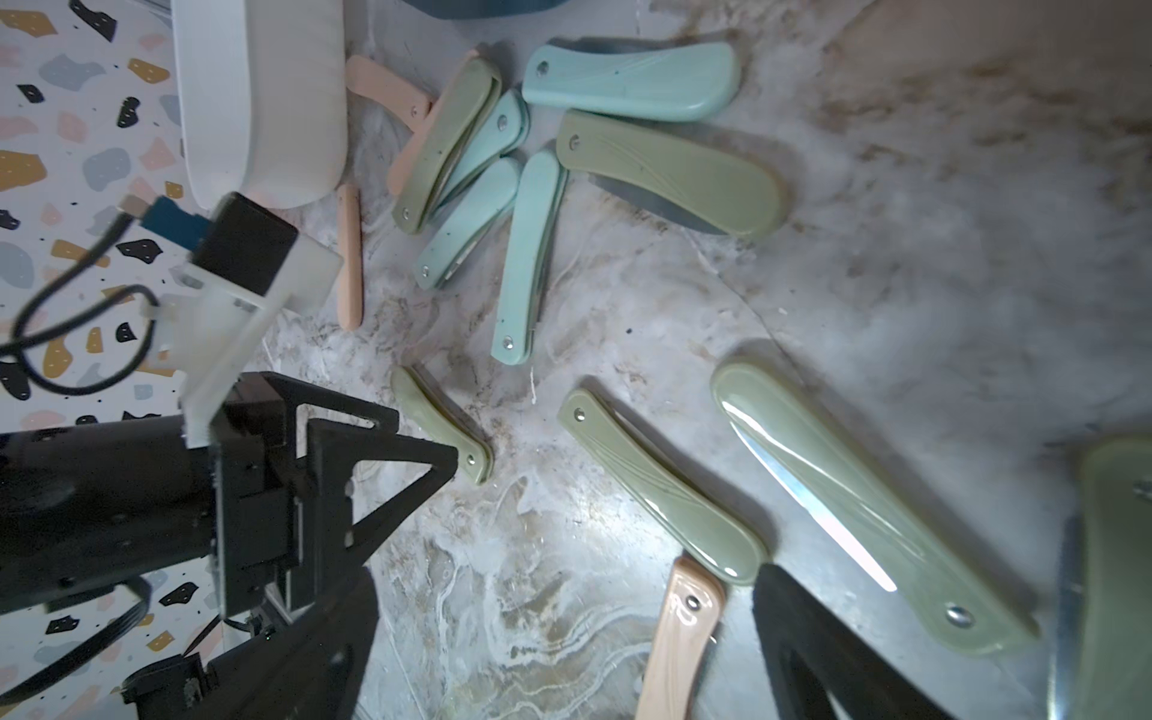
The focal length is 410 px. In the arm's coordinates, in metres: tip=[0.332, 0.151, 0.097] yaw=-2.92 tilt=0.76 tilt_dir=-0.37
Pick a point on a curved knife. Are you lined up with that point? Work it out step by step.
Curved knife: at (825, 471)
Going straight down, the gripper lands at: (688, 492)
Error right in the picture ≈ 0.043 m
Error up in the picture ≈ 0.017 m
Picture right, in the arm's axes = (cos(yaw), sin(yaw)) = (cos(-2.92), sin(-2.92)) = (-0.976, -0.220)
Picture up, in the arm's axes = (-sin(yaw), cos(yaw)) = (0.220, -0.976)
Move = error right * picture right + error up * picture up = 0.043 * (-0.976, -0.220) + 0.017 * (0.220, -0.976) = (-0.038, -0.026) m
New position = tip + move = (0.332, 0.151) + (-0.038, -0.026) = (0.294, 0.125) m
Length of the move = sqrt((-0.038)^2 + (-0.026)^2) = 0.046 m
Lined up (within 0.02 m)? 0.046 >= 0.02, so no
